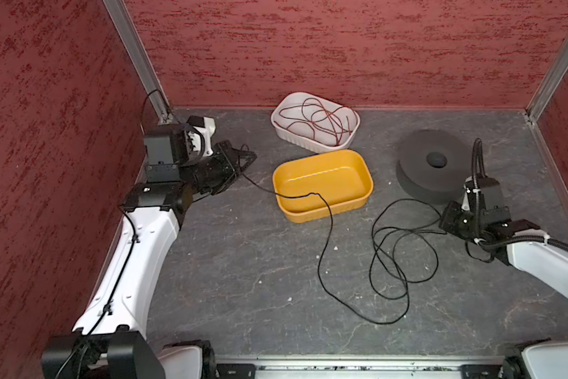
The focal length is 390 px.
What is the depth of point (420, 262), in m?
0.927
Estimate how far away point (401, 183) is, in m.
1.061
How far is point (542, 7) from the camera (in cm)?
99.2
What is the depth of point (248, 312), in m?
0.852
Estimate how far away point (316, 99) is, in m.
1.189
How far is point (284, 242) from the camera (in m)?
0.958
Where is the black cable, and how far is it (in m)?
(362, 319), 0.837 m
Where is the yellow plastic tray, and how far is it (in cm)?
(343, 180), 106.8 cm
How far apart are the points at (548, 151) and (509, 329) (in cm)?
60.6
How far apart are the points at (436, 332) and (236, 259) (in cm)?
47.9
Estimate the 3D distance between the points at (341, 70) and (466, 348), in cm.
77.1
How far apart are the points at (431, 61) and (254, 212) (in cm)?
65.2
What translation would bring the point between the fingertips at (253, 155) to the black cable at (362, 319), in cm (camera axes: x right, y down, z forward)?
22.6, 35.2, 3.6
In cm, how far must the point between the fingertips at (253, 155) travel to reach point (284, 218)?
25.1
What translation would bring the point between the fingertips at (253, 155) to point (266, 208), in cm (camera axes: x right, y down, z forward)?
-1.2, 14.2, 22.0
